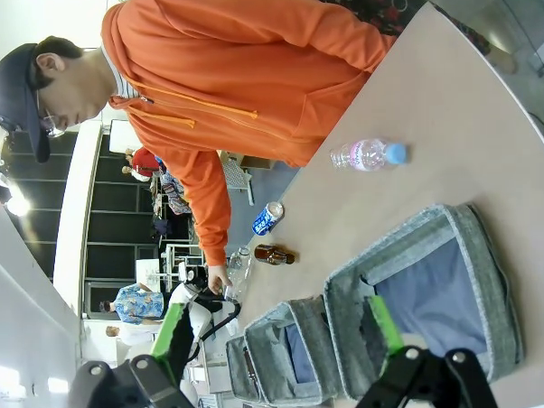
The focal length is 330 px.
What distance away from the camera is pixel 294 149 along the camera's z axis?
2.503 feet

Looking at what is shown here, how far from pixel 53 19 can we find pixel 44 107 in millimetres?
4485

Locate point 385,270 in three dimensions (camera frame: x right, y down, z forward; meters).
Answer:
(0.189, 0.109, 0.510)

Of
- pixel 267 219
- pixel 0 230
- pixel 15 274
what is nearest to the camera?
pixel 267 219

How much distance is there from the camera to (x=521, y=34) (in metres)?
0.992

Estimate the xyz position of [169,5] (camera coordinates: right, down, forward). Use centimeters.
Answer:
(-17.7, -34.6, 47.2)

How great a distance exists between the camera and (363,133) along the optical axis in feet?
1.941

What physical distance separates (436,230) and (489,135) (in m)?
0.150

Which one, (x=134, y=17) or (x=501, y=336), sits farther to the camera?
(x=134, y=17)

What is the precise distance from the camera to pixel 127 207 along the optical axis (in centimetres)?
700.5

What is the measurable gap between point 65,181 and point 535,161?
7.739m

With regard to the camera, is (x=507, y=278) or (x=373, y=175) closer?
(x=507, y=278)

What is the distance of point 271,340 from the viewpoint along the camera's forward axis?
832 millimetres

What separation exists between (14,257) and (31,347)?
1153 millimetres

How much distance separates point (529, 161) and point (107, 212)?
24.896ft

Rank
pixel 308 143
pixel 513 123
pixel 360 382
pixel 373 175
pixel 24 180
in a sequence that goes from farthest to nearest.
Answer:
pixel 24 180 > pixel 308 143 > pixel 373 175 > pixel 360 382 > pixel 513 123

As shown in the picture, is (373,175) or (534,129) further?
(373,175)

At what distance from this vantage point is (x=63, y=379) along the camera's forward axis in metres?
3.787

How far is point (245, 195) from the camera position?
3910 millimetres

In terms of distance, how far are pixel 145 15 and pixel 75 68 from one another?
0.189m

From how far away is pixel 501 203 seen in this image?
0.333m

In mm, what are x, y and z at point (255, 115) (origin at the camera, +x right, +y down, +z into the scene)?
(-33, -176, 626)

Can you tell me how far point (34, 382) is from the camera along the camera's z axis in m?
2.632
